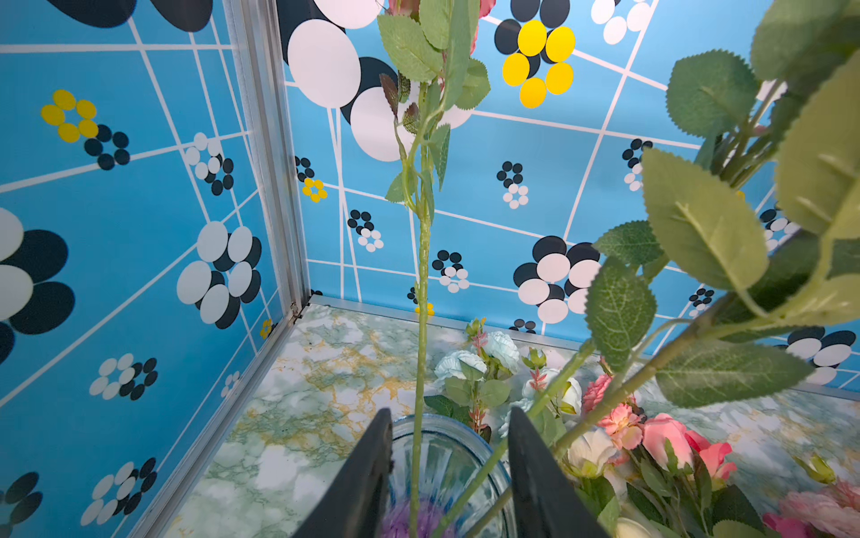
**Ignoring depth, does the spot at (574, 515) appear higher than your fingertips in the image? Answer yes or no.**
no

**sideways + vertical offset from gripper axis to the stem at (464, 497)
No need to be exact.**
1 cm to the right, 11 cm down

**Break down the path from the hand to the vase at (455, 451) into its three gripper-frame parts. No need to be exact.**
1 cm to the right, 10 cm down, 5 cm forward

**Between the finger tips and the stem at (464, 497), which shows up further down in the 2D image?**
the stem at (464, 497)

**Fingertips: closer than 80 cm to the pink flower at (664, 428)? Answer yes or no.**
yes

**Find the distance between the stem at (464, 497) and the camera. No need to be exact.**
around 17 cm

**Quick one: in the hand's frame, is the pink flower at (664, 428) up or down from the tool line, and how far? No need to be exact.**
26 cm down

